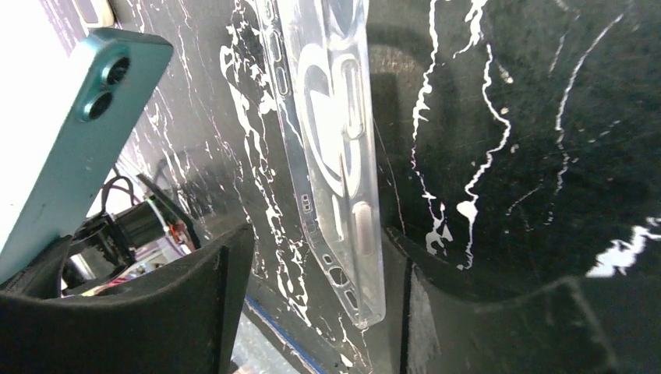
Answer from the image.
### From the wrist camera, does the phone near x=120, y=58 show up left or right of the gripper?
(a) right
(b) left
(b) left

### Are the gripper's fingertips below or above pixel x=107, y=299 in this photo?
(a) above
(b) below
(a) above

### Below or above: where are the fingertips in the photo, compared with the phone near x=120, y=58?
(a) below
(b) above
(a) below

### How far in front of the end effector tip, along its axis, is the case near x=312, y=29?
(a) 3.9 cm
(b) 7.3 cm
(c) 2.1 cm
(a) 3.9 cm

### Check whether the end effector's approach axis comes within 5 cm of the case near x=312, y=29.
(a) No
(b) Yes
(a) No

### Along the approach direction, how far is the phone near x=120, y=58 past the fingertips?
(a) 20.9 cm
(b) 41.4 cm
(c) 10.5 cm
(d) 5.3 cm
(d) 5.3 cm

